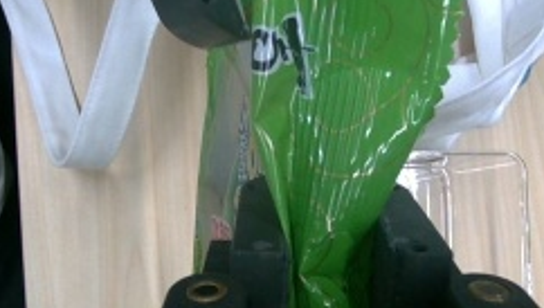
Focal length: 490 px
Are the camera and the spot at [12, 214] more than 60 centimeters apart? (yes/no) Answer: no
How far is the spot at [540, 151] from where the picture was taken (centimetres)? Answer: Depth: 33.8 centimeters.
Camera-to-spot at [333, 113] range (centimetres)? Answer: Close to 6.9 centimeters.
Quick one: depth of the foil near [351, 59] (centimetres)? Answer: The camera is 6.8 centimeters from the foil near [351, 59].
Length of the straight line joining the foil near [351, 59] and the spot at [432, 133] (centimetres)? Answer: Estimated: 18.9 centimeters.
